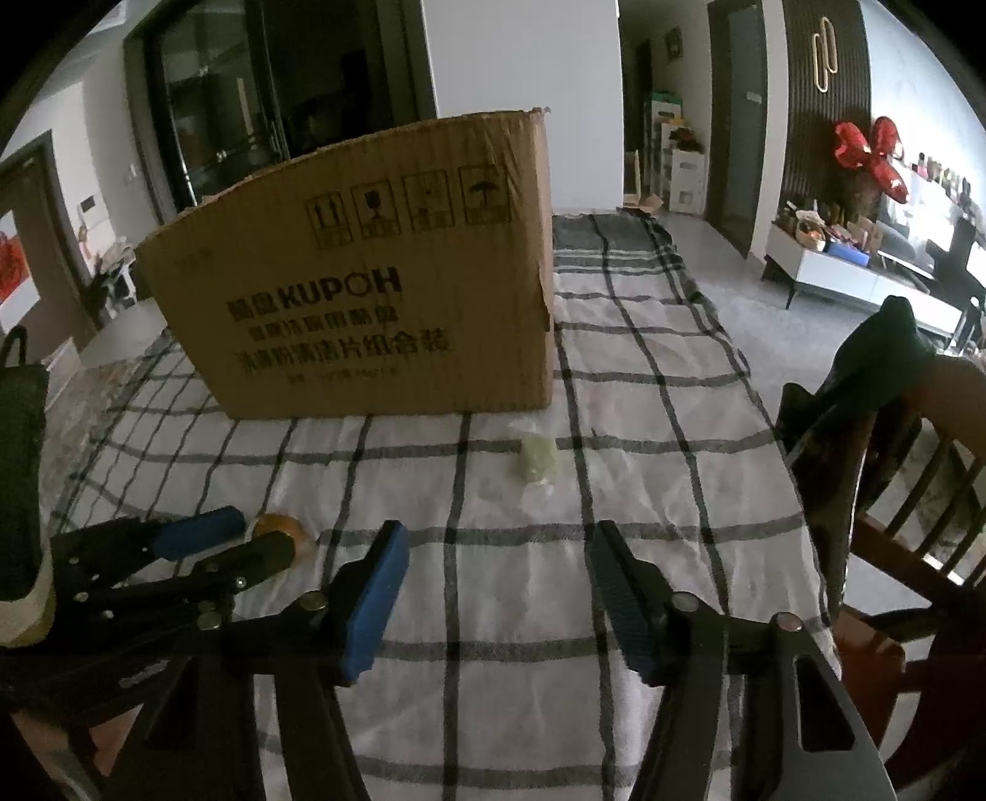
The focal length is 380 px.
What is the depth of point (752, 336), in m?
1.437
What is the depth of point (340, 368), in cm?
19.2
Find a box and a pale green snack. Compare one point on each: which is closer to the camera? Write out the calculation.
Box: at (378, 273), depth ~ 14.8 cm
Pale green snack: at (539, 451), depth ~ 18.4 cm
Comparison: 14.8 < 18.4
Closer to the camera: box
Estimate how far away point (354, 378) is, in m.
0.198
